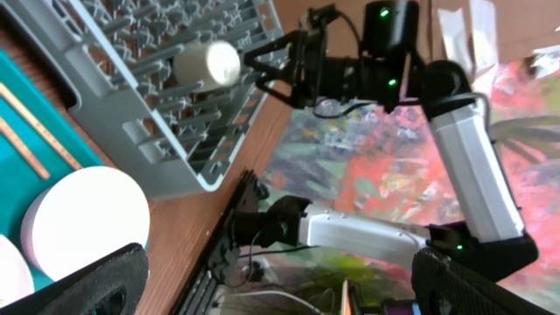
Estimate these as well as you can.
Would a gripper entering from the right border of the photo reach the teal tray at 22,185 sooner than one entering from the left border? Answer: No
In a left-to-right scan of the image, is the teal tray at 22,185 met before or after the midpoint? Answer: Before
